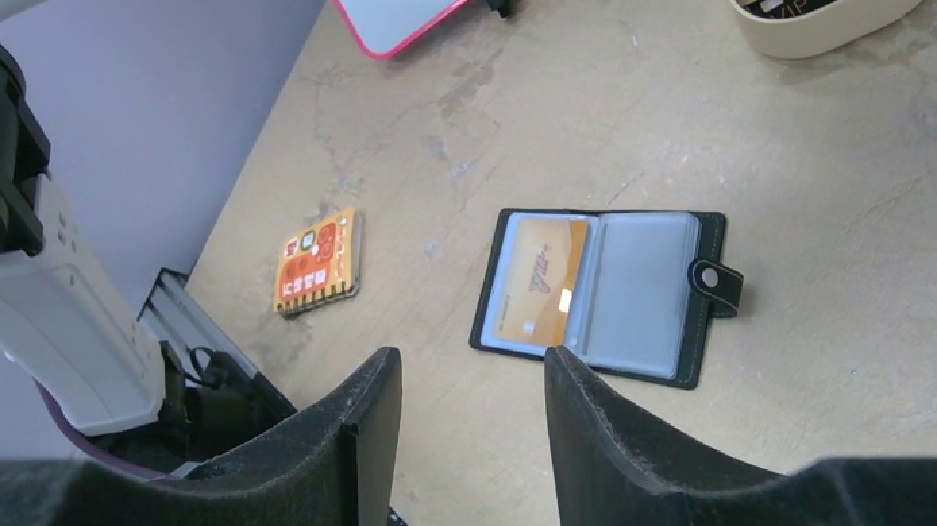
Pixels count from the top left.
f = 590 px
Q: Suppose a robot must pull the card holder at column 708, row 298, not push it, so it lines up with the image centre. Which side of the card holder at column 708, row 298 should the gripper hold, left or right?
A: left
Q: Would lifting the card holder at column 708, row 298 straight up in the picture leave it on the left side of the image?
A: no
